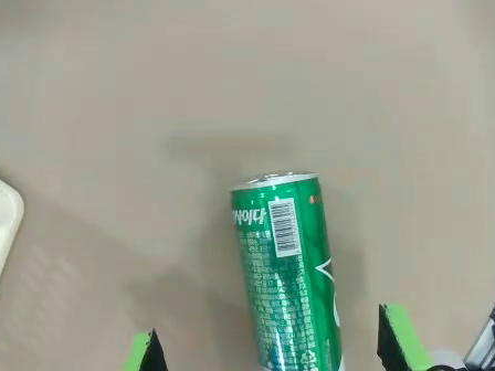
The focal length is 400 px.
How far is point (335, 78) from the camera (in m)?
0.255
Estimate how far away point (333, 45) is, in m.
0.253
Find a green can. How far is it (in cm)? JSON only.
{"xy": [277, 208], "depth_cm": 20.7}
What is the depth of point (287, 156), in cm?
25.7
